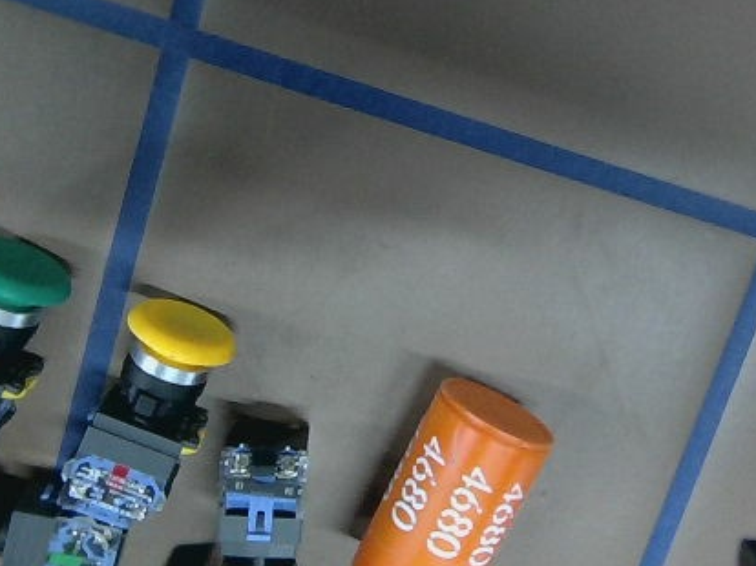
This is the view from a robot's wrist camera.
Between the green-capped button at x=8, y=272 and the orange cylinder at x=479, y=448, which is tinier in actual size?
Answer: the green-capped button
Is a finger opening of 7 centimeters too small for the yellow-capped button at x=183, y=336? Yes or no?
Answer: no
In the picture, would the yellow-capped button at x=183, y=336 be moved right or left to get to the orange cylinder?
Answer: right
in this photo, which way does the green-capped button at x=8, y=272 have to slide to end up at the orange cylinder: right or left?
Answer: right
